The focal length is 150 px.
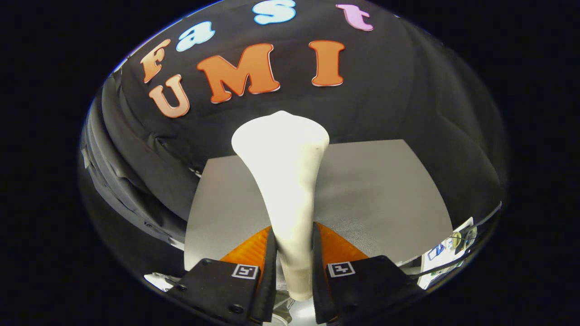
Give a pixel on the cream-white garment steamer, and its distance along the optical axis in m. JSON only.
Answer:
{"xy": [285, 181], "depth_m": 0.127}

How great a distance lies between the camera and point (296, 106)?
2.509 feet

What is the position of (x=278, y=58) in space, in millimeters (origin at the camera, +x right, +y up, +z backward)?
(-71, 607, -515)

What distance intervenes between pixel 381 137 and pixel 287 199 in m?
1.11

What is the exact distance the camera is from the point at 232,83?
586mm

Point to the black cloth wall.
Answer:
(136, 181)

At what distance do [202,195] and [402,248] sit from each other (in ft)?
1.45

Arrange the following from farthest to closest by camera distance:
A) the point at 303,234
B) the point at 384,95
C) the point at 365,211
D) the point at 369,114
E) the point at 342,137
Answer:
the point at 342,137 → the point at 369,114 → the point at 384,95 → the point at 365,211 → the point at 303,234

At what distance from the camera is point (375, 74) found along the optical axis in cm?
57.6

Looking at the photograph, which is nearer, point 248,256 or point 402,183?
point 248,256

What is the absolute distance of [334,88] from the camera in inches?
26.94

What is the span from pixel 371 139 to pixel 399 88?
0.50 meters

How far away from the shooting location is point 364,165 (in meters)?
0.33

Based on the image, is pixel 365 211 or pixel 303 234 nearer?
pixel 303 234

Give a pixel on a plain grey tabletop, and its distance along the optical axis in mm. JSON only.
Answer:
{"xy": [385, 190], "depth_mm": 273}

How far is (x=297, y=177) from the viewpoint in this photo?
129 mm

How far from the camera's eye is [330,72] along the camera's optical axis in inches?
23.66

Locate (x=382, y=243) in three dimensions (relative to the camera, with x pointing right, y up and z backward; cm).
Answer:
(15.7, -15.1, -19.5)

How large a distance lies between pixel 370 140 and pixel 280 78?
0.80 meters

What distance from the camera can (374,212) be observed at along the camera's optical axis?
0.797 ft
